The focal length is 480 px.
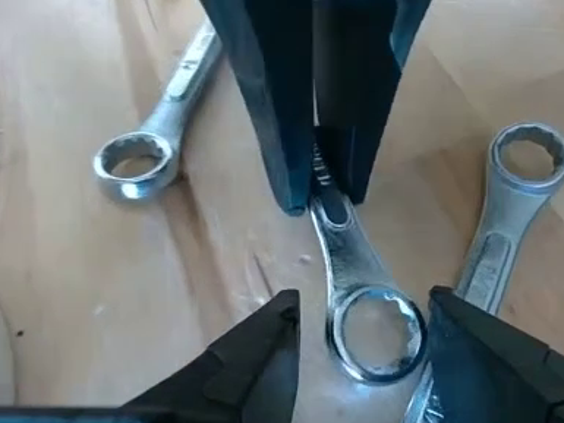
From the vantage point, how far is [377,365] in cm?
10.7

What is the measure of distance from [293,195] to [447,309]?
0.045 meters

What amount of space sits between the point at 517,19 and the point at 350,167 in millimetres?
102

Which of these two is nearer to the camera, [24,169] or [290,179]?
[290,179]

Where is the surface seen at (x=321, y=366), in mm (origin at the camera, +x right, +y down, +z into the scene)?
(9, 36, 108)

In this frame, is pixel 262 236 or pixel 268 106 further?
pixel 262 236

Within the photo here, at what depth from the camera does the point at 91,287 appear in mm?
125

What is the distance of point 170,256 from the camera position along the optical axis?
128 mm

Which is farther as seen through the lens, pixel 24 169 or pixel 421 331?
pixel 24 169

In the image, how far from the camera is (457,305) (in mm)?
91

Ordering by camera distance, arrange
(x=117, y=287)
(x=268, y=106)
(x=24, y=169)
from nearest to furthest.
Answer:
(x=268, y=106), (x=117, y=287), (x=24, y=169)

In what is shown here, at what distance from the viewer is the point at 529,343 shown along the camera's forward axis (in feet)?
0.240

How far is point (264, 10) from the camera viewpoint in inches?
3.63

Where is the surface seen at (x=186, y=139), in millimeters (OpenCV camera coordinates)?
(-28, -22, 148)

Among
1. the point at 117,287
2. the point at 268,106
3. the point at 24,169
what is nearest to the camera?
the point at 268,106

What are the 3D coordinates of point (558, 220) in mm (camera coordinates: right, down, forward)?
(75, 2, 122)

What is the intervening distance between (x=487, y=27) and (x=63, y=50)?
149mm

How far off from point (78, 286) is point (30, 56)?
0.310ft

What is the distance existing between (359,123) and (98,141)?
3.31 inches

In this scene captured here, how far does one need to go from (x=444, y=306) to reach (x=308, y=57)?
0.057 metres

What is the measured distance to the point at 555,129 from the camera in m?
0.138

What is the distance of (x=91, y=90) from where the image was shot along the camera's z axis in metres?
0.163

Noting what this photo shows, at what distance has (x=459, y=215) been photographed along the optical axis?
0.126 m
